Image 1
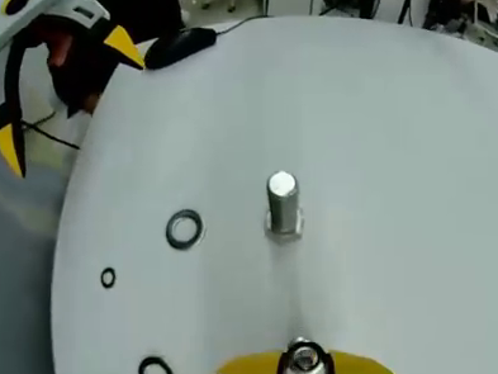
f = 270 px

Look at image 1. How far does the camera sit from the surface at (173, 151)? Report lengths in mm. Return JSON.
{"value_mm": 262}
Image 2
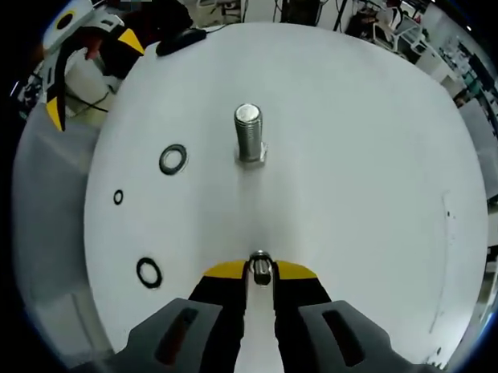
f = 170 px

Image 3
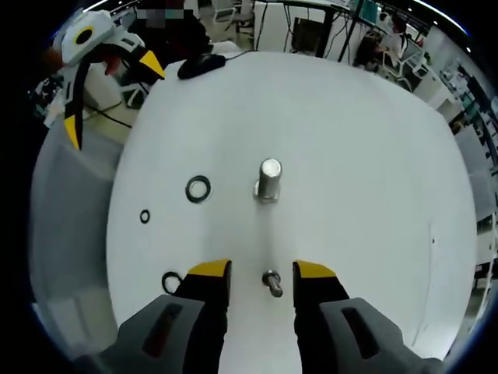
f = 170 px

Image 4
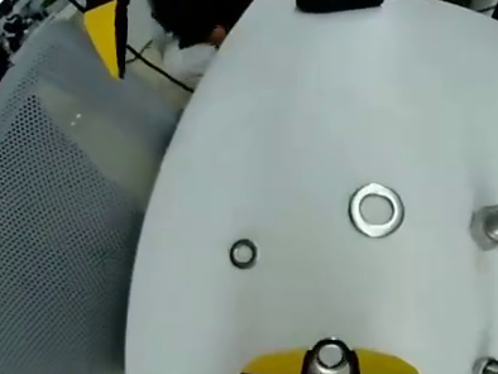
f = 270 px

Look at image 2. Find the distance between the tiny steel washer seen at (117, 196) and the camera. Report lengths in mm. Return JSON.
{"value_mm": 160}
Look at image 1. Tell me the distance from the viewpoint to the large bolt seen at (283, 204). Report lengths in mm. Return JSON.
{"value_mm": 158}
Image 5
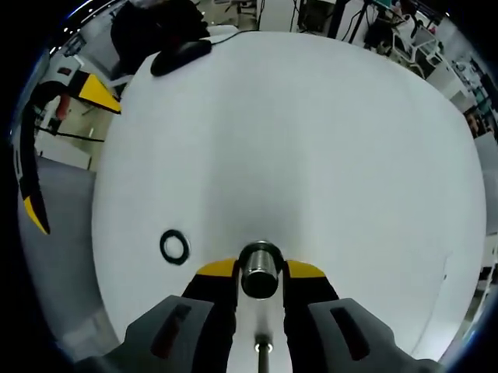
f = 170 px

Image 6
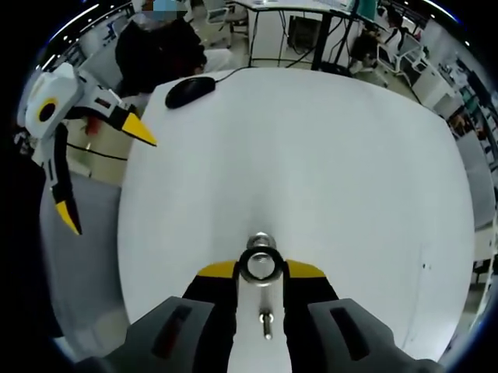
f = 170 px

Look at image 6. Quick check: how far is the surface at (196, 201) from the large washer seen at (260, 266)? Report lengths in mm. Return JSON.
{"value_mm": 122}
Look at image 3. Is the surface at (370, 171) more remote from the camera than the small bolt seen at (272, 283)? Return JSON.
{"value": true}
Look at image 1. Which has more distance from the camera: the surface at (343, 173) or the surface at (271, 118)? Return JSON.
{"value": "surface at (271, 118)"}
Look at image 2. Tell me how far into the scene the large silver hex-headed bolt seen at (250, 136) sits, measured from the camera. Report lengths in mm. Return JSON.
{"value_mm": 115}
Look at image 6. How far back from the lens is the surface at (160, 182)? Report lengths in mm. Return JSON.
{"value_mm": 228}
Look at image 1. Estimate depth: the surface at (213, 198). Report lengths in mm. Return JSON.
{"value_mm": 229}
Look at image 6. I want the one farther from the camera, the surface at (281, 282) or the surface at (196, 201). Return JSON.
{"value": "surface at (196, 201)"}
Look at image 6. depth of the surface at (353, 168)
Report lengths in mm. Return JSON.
{"value_mm": 228}
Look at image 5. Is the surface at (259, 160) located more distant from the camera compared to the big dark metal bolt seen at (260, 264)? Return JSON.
{"value": true}
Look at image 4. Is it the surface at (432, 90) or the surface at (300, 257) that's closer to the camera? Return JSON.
{"value": "surface at (300, 257)"}
